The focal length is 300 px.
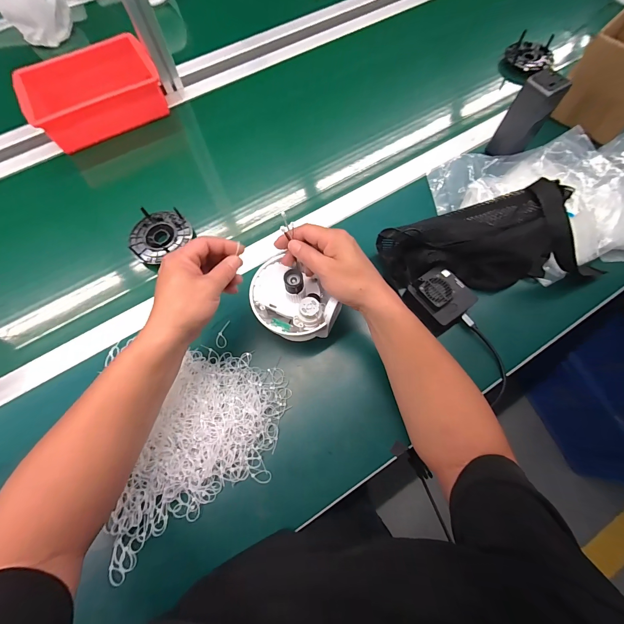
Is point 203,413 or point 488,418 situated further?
point 203,413

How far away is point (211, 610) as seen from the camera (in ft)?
0.865

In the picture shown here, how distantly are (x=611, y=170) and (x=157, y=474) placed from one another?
0.804 m

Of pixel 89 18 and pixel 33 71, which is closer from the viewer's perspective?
pixel 33 71

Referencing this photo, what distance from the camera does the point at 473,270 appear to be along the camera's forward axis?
433 millimetres

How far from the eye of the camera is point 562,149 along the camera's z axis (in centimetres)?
48.9

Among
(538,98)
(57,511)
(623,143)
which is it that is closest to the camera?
(57,511)

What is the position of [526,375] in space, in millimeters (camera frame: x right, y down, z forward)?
(725, 215, 1006)

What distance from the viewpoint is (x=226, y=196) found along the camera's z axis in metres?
0.888

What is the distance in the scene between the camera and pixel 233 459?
1.228 feet

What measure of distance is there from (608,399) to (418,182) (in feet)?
2.479

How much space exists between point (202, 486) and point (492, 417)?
1.154ft

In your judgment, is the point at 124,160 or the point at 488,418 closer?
the point at 488,418

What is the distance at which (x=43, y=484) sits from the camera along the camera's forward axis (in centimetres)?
24.4

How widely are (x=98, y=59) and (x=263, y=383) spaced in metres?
0.729

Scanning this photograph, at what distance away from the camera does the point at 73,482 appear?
0.255 meters

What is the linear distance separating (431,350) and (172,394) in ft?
1.064

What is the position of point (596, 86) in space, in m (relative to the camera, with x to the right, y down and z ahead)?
(0.457, -0.363, 0.479)

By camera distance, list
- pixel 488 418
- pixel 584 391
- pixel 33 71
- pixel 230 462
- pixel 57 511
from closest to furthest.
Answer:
1. pixel 57 511
2. pixel 488 418
3. pixel 230 462
4. pixel 33 71
5. pixel 584 391

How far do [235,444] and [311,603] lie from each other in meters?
0.183

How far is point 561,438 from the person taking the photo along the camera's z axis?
94.5cm

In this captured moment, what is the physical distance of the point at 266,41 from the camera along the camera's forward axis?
69.2 cm

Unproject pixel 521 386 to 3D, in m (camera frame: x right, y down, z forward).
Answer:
(0.733, 0.261, 1.042)
